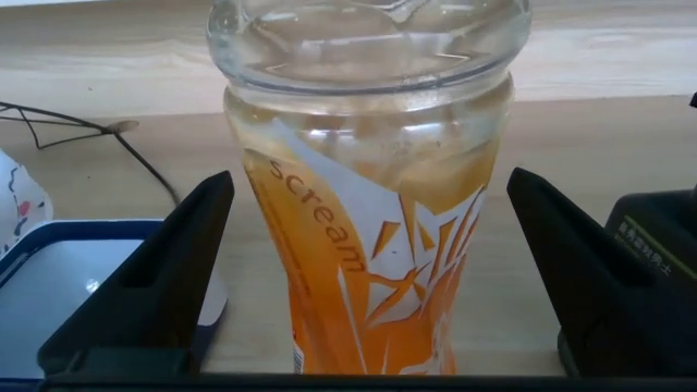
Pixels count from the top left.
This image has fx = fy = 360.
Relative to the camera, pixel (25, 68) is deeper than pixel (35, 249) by 30 centimeters.
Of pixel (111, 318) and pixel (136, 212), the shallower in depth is pixel (111, 318).
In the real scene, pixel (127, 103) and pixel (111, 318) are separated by 53 centimeters, point to point.
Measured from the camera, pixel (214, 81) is 46 centimeters away.
